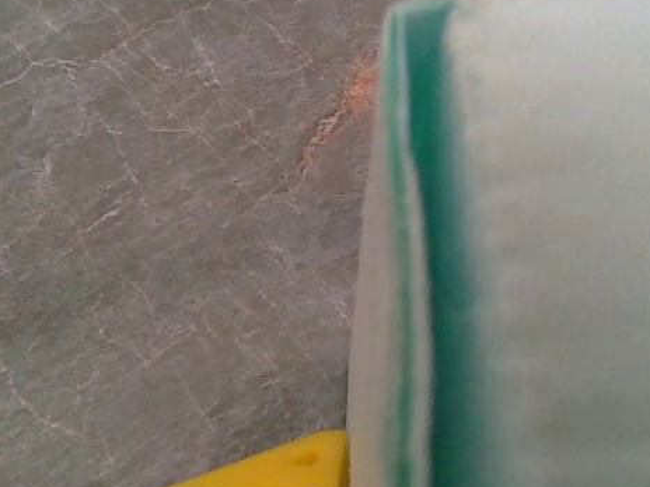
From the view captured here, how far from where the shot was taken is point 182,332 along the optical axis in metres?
0.123

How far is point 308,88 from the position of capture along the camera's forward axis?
146 millimetres

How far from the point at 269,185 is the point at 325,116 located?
2.4 cm

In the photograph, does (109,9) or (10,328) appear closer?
(10,328)

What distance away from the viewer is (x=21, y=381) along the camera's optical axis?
11.8cm

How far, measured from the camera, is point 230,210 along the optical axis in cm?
13.4

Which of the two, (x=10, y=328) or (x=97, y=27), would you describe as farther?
(x=97, y=27)

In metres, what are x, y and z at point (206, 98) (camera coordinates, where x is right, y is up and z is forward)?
(-0.030, 0.037, 0.143)

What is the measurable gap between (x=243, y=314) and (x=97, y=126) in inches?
2.35

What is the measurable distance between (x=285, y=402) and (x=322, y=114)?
0.073 metres

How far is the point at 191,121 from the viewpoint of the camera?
141mm

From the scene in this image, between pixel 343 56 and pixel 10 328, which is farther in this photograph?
pixel 343 56

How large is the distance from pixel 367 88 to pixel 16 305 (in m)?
0.099

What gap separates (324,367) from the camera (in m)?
0.123

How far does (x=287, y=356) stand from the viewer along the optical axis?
0.404 feet

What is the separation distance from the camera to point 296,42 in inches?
5.94

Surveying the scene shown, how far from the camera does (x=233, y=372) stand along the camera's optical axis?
0.121 m

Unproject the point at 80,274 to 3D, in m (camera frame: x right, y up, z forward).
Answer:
(-0.054, -0.007, 0.126)

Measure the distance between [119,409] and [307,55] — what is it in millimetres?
99

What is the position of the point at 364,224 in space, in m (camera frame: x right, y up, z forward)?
(0.010, 0.005, 0.134)

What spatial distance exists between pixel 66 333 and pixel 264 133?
0.065 meters
